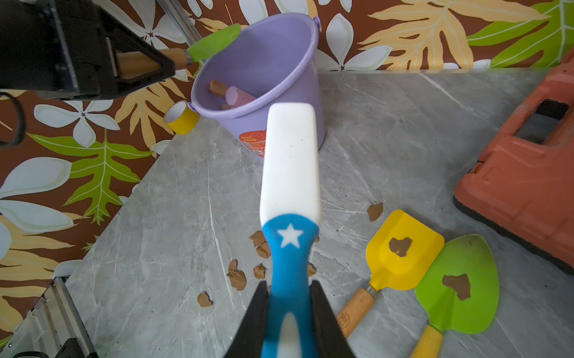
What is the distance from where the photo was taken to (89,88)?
153 mm

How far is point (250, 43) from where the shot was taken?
36.6 centimetres

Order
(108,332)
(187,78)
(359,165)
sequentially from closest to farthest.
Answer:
(359,165), (108,332), (187,78)

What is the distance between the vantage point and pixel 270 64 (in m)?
0.39

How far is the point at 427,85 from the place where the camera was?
14.90 inches

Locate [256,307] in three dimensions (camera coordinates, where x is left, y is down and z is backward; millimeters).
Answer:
(11, 45, -76)

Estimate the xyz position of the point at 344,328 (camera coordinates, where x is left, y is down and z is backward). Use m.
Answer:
(-0.068, 0.162, -0.232)

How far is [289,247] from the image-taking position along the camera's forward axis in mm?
93

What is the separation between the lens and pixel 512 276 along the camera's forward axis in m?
0.22

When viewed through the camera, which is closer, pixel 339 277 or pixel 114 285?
pixel 339 277

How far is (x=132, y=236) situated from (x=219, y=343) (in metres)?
0.34

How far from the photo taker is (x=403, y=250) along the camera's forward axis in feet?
0.86

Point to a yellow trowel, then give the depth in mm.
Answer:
(404, 248), 264 mm

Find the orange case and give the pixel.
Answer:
[522, 186]

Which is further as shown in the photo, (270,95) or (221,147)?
(221,147)

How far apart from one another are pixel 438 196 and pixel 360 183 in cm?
10.6

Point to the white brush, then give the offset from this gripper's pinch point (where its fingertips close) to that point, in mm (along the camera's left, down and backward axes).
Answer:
(290, 161), offset (-2, -60, -28)

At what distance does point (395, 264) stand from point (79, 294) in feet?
2.18

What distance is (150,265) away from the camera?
16.65 inches

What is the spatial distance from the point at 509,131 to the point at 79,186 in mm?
857
